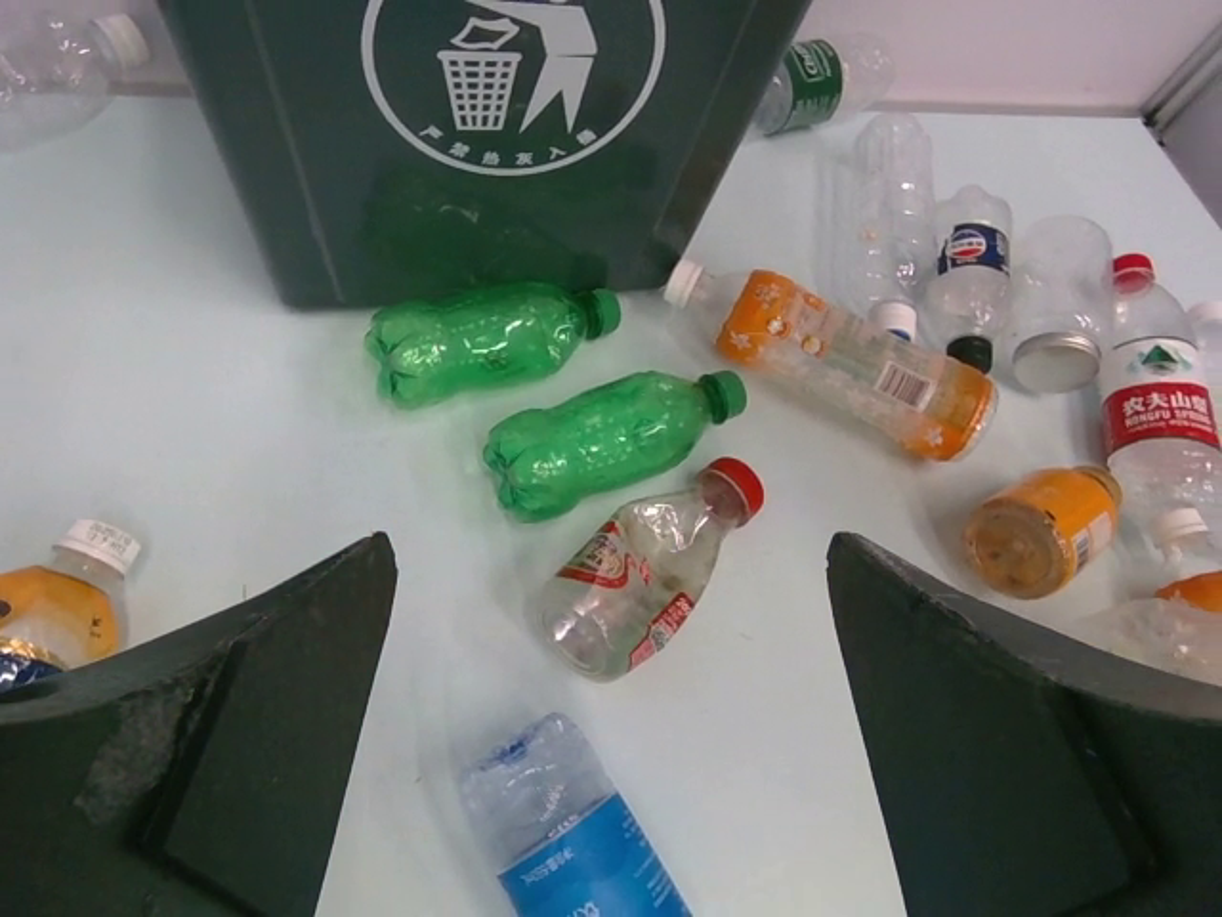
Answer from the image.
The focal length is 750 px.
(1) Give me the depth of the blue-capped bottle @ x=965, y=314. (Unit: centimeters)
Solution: It's roughly 52.6cm from the lens.
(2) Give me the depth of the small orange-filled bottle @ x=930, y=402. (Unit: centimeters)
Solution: It's roughly 46.0cm from the lens.
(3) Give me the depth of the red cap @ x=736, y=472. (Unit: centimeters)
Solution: It's roughly 43.2cm from the lens.
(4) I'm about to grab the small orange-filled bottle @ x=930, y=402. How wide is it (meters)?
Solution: I'd say 0.058m.
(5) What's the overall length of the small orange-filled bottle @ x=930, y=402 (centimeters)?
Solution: 21.8cm, roughly.
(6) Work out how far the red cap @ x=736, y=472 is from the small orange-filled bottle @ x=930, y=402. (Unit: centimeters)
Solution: Around 13.6cm.
